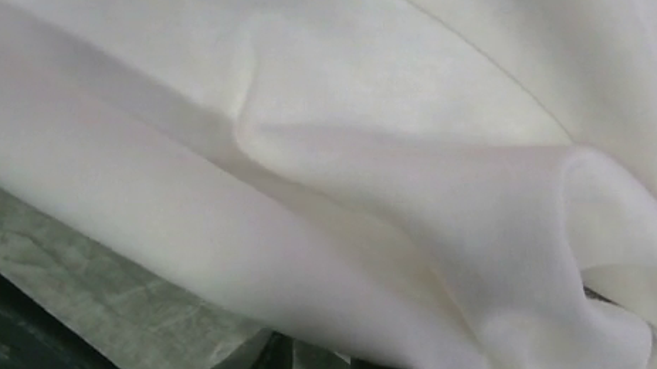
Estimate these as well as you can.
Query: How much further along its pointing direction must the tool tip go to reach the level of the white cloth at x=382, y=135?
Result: 26 mm
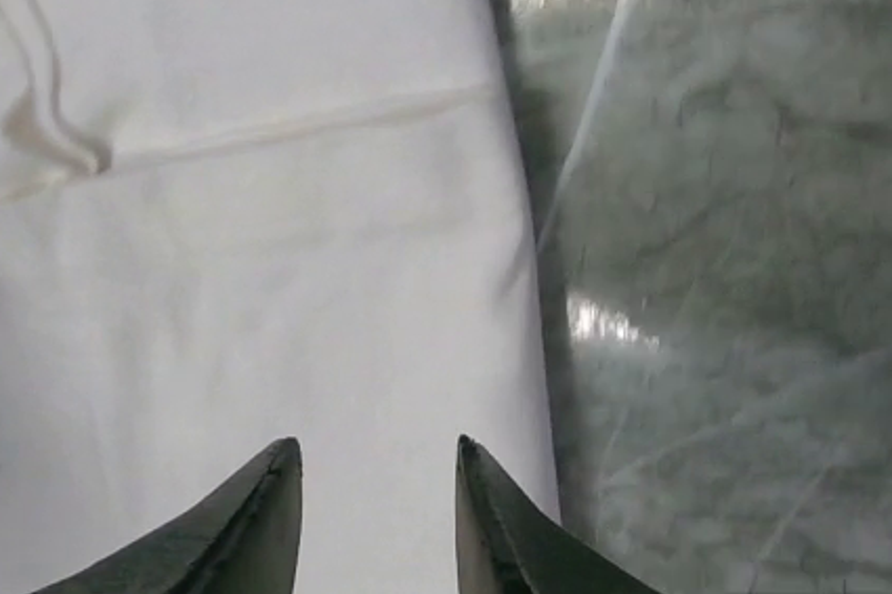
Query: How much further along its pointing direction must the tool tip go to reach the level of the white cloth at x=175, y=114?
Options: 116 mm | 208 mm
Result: 116 mm
